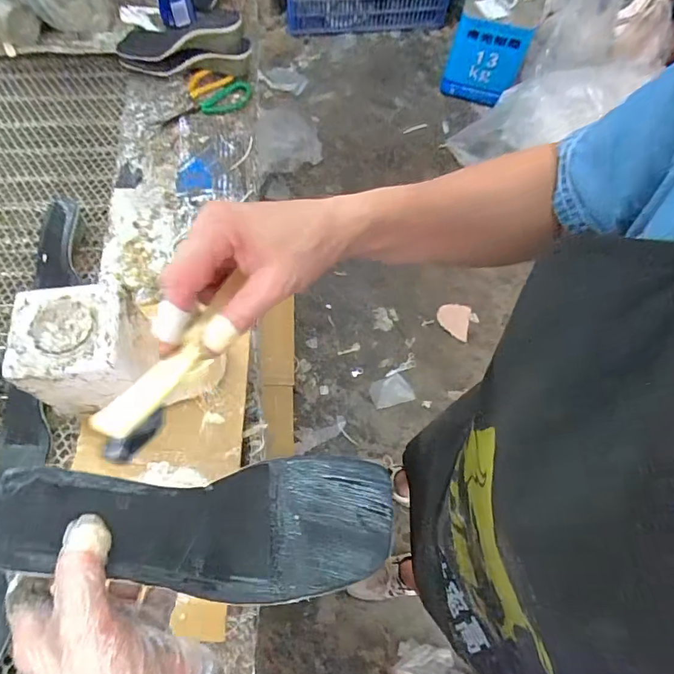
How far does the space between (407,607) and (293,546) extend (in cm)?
106.8

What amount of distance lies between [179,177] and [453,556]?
0.693 metres

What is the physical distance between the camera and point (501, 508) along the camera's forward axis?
0.823ft

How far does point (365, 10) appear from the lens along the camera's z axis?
198.0 cm

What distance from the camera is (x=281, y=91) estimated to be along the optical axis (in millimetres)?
1937

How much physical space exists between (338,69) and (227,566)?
2.078 meters

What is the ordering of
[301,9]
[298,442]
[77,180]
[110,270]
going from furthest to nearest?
[301,9], [298,442], [77,180], [110,270]

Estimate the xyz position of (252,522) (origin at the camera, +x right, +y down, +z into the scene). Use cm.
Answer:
(-5.0, 10.9, 25.1)

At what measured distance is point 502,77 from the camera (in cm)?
181.4

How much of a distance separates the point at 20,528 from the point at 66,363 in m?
0.251

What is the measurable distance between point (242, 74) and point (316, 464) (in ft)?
2.727

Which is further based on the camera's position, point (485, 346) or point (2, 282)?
point (485, 346)

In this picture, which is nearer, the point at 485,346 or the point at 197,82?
the point at 197,82

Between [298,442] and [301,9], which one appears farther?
[301,9]

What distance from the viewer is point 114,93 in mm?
856

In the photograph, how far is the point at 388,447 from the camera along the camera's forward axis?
1326 mm

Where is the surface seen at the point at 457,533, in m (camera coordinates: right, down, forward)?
(0.097, 0.161, 0.362)

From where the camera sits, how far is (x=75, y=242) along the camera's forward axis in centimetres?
71.0

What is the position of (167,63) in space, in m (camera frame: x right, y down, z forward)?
(-0.311, -0.488, 0.842)

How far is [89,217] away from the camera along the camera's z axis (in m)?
0.743

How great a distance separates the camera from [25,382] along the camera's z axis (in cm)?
42.5

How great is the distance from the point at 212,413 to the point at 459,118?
177.0cm

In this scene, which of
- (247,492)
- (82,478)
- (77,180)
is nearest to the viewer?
(82,478)
